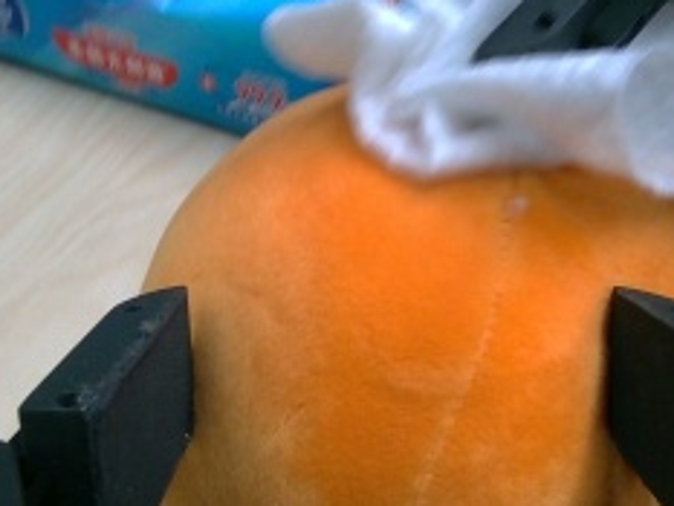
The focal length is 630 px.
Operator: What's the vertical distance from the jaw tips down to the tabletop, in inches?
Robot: 2.9 in
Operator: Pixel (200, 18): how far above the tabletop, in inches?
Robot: 2.0 in
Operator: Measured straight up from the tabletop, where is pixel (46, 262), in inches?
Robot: 0.0 in
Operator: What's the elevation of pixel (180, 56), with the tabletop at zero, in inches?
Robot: 1.4 in
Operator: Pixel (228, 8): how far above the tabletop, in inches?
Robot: 2.2 in
